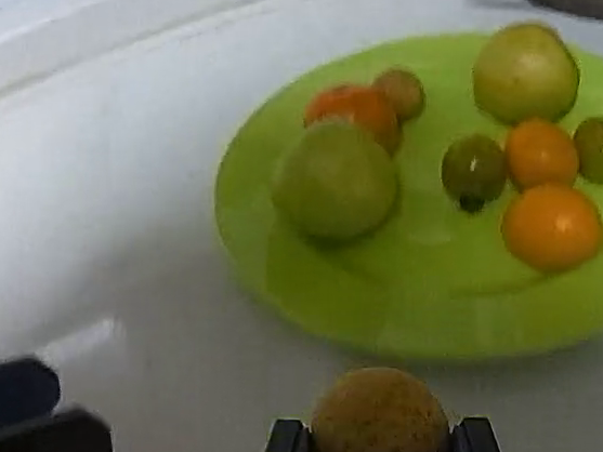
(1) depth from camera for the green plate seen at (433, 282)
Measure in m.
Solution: Somewhere near 0.256 meters.
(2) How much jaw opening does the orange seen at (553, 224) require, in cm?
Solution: The orange seen at (553, 224): about 3.6 centimeters.
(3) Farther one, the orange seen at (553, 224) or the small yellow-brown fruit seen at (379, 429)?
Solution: That's the orange.
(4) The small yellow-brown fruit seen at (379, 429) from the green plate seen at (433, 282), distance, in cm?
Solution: I get 14.7 centimeters.
